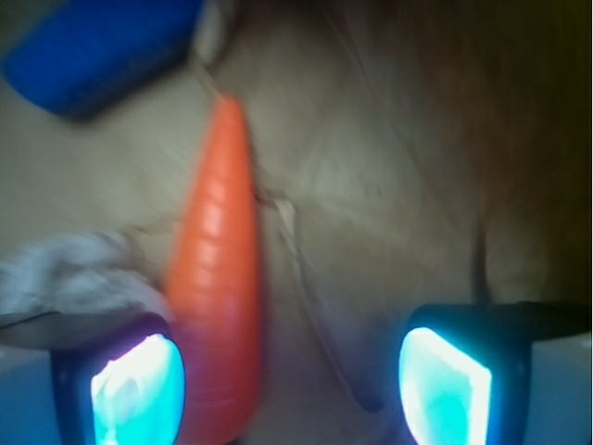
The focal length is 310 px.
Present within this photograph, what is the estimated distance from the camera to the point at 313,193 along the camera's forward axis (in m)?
0.10

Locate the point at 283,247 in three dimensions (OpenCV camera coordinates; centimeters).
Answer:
(0.1, 0.6, 9.9)

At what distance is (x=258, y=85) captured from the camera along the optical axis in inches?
3.91

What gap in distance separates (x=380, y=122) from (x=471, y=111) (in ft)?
0.09

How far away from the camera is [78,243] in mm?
82

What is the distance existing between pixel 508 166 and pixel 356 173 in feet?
0.15

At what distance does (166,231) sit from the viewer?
0.10 metres

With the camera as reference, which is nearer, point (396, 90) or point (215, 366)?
point (215, 366)

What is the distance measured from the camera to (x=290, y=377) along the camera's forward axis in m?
0.10

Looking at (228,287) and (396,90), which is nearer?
(228,287)

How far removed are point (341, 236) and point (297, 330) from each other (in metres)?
0.03

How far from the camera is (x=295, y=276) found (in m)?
0.10

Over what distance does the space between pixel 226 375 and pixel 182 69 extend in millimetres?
98

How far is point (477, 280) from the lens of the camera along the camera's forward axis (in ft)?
0.33

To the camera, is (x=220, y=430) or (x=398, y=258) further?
(x=398, y=258)

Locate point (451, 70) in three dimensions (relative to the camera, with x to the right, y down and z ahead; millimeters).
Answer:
(54, -49, 92)

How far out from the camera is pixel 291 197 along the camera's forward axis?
10.0 cm

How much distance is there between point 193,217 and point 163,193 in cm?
2.5

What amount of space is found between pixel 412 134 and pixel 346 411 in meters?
0.10

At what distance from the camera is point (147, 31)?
8.6cm

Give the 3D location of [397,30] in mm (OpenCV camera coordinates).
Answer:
(38, -64, 96)
